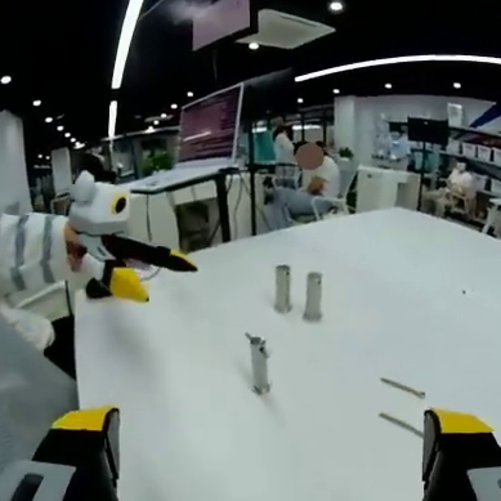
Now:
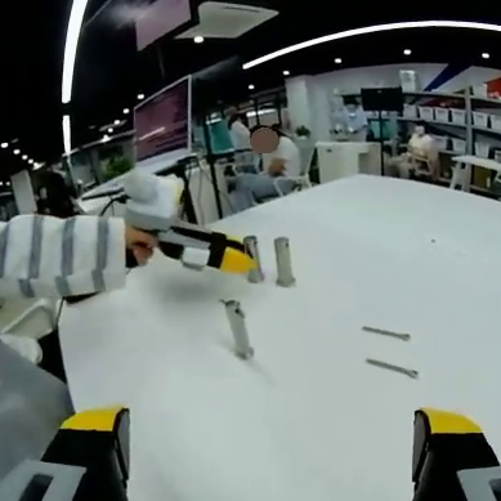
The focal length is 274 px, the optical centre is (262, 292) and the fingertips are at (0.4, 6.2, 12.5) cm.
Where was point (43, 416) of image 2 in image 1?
[46, 411]
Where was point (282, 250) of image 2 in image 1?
[314, 286]
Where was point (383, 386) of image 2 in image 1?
[392, 442]
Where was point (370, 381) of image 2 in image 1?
[380, 436]
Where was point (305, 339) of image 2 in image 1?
[324, 382]
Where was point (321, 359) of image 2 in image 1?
[336, 406]
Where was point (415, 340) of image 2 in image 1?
[429, 396]
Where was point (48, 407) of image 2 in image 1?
[53, 401]
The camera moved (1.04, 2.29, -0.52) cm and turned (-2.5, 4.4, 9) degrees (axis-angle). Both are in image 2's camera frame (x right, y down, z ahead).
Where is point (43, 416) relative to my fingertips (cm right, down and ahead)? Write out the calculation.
Match in image 1: (46, 411)
Lens distortion: too large to triangulate
Depth by eye ≈ 19.2 cm
Right of the camera ≈ -22.6 cm
Down from the camera ≈ 12.8 cm
Offset = (right, down, depth) − fingertips = (-22.6, 12.8, 19.2) − (0.4, 6.2, 12.5) = (-23.0, 6.6, 6.7) cm
Between the fingers? no
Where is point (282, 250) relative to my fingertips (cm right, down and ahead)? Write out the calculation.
Match in image 1: (314, 286)
Lens distortion: small
Without the rotation = (314, 286) rotated by (2.5, -4.4, -9) degrees = (290, 268)
Disparity in y = 268 − 250 = 18 px
Pixels from centre = 268 − 292 = -24 px
Depth = (focal length × move down − pixels from centre × move ahead) / disparity = (274 × 2.29 − (-24) × (-0.52)) / 18 = (627.46 − 12.48) / 18 = 614.98 / 18 = 34.2 cm
Right of the camera = (x − centre x) × depth / focal length = (282 − 262) × 34.2 / 274 = 2.5 cm
Down from the camera = (y − centre y) × depth / focal length = (250 − 292) × 34.2 / 274 = -5.2 cm
Offset = (right, down, depth) − fingertips = (2.5, -5.2, 34.2) − (0.4, 6.2, 12.5) = (2.1, -11.4, 21.7) cm
Between the fingers? no
